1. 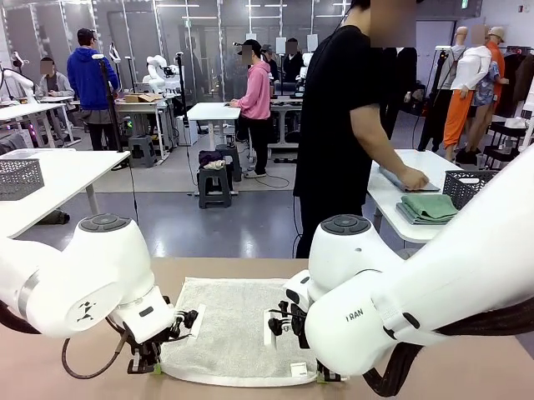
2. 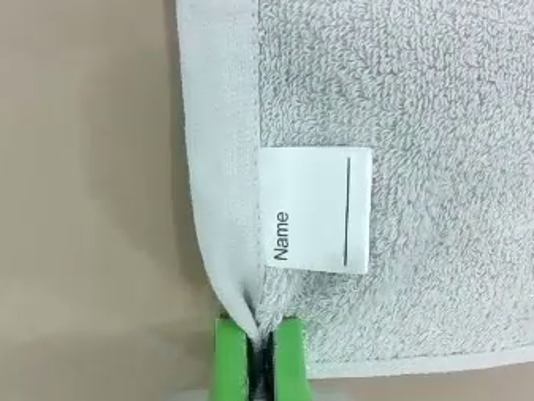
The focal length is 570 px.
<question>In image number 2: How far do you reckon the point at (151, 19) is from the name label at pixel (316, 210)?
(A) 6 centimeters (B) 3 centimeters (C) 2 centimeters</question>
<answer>A</answer>
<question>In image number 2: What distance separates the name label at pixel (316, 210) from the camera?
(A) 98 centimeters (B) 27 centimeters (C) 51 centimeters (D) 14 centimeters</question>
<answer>D</answer>
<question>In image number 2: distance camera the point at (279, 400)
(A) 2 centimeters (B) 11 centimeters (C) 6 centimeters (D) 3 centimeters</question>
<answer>B</answer>
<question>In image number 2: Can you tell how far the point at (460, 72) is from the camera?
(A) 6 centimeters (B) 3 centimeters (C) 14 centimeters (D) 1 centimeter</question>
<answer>C</answer>
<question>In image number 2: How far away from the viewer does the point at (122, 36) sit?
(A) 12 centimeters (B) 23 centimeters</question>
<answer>A</answer>
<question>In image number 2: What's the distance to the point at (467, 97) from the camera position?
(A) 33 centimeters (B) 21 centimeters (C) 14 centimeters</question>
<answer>C</answer>
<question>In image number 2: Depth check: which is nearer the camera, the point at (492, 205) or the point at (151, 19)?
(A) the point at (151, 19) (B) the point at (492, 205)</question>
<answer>A</answer>
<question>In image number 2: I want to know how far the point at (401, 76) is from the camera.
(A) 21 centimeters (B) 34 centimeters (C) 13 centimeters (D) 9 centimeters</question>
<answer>C</answer>
